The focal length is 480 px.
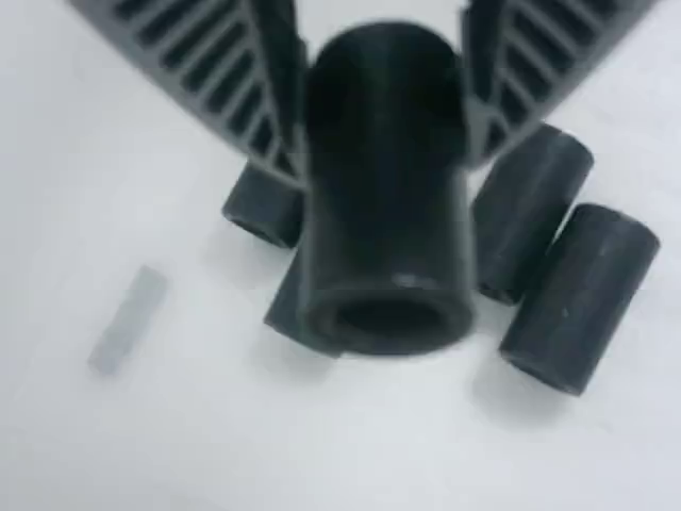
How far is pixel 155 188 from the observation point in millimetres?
211

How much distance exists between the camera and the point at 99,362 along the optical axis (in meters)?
0.23

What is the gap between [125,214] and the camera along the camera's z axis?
0.21 metres

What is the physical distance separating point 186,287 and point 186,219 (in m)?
0.03

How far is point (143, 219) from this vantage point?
0.701ft

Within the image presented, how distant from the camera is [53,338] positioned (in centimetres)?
22.3

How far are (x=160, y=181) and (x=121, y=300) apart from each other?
0.188ft

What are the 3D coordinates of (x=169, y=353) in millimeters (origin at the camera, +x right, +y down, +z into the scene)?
(-76, 49, 225)

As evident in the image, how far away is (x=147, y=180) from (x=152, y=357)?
81 millimetres

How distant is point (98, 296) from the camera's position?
0.721 feet

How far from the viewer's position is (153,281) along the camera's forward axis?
0.717 feet

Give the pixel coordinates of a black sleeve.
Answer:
[389,212]

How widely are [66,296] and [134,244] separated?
4.0 cm

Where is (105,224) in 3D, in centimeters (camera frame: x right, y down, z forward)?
(-10.1, -1.1, 21.4)

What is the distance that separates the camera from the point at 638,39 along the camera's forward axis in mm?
201
